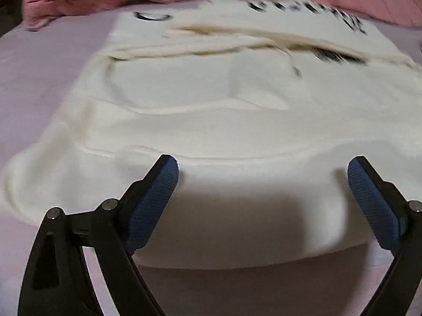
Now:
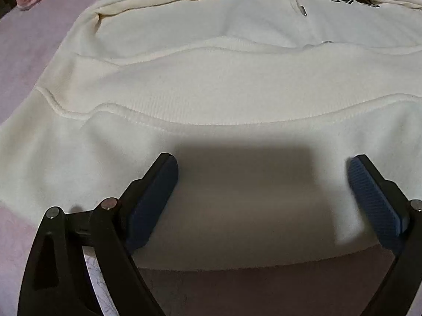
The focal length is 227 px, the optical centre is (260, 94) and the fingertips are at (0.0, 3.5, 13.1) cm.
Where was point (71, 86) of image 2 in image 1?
[92, 125]
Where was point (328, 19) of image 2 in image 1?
[319, 80]
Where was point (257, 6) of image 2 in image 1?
[256, 66]
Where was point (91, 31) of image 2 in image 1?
[106, 74]
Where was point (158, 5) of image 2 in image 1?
[167, 56]
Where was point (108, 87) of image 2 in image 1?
[129, 131]
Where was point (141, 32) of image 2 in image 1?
[153, 82]
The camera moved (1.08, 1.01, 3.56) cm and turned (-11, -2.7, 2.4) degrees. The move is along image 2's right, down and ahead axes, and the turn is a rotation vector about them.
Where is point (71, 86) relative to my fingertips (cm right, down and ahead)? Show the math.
Match in image 1: (92, 125)
Lens distortion: too large to triangulate
Depth ≈ 14.1 cm
Right of the camera ≈ -15.9 cm
Down from the camera ≈ -0.7 cm
From the fingertips = (right, down, depth) - fingertips = (-15.9, -0.7, 14.1) - (0.0, 3.5, 13.1) = (-15.9, -4.2, 1.0) cm
Would closing now pinch that exact spot? no
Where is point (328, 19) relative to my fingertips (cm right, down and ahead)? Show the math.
Match in image 1: (319, 80)
Lens distortion: too large to triangulate
Depth ≈ 24.7 cm
Right of the camera ≈ 7.8 cm
Down from the camera ≈ -8.7 cm
From the fingertips = (right, down, depth) - fingertips = (7.8, -8.7, 24.7) - (0.0, 3.5, 13.1) = (7.8, -12.2, 11.6) cm
Would closing now pinch that exact spot? no
